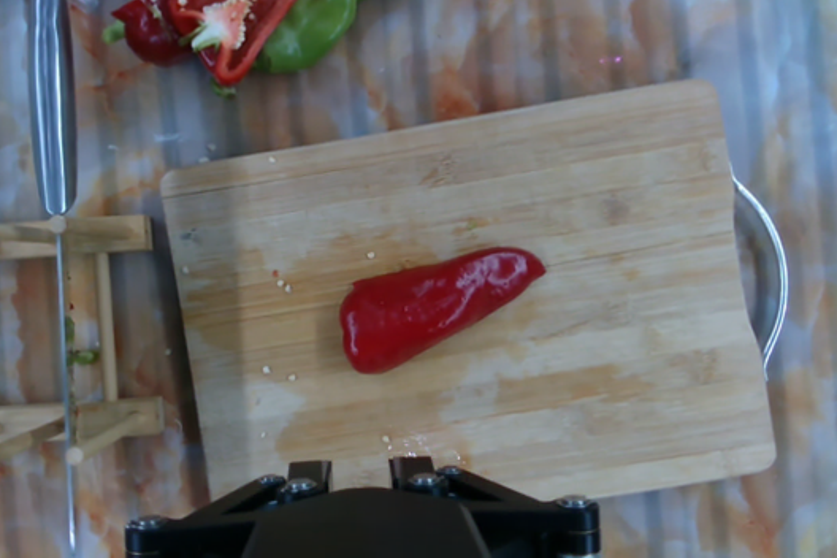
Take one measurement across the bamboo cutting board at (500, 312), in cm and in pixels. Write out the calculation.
True size ≈ 33.3 cm
Opposite edges: (190, 363), (740, 274)
Size in pixels = √((740 - 190)² + (363 - 274)²) = 557 px
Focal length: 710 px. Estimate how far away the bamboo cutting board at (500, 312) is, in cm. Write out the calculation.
Distance = focal length · true size / size in pixels = 710 · 33.3 / 557 = 42.4 cm
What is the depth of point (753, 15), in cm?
44.1
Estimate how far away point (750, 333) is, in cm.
42.6
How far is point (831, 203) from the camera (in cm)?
43.9
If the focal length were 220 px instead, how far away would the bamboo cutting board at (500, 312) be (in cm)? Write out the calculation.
Distance = focal length · true size / size in pixels = 220 · 33.3 / 557 = 13.2 cm
